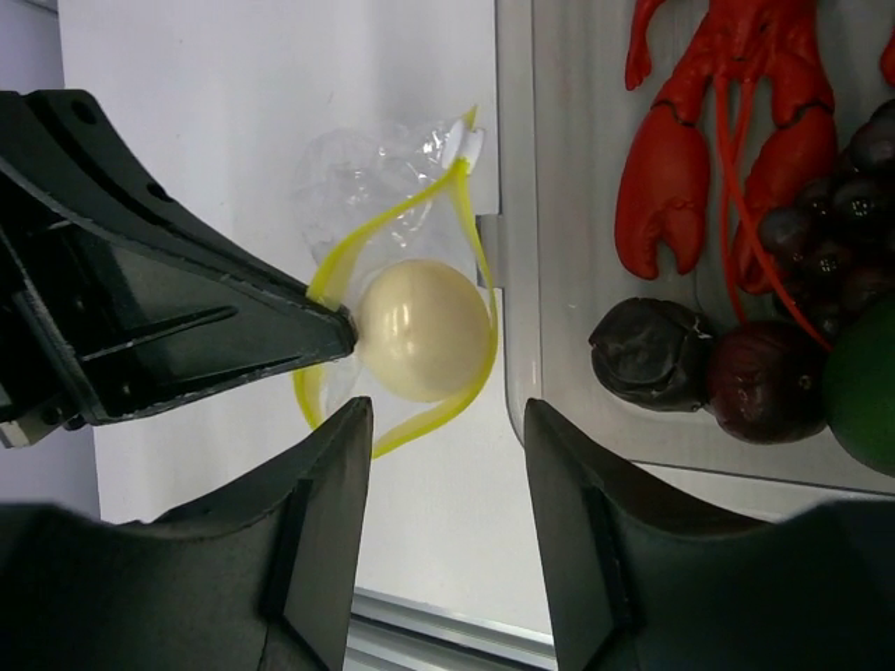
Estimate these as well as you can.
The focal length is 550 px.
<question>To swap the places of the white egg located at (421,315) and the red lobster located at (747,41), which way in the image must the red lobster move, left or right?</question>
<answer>left</answer>
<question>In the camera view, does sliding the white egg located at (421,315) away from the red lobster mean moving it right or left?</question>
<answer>left</answer>
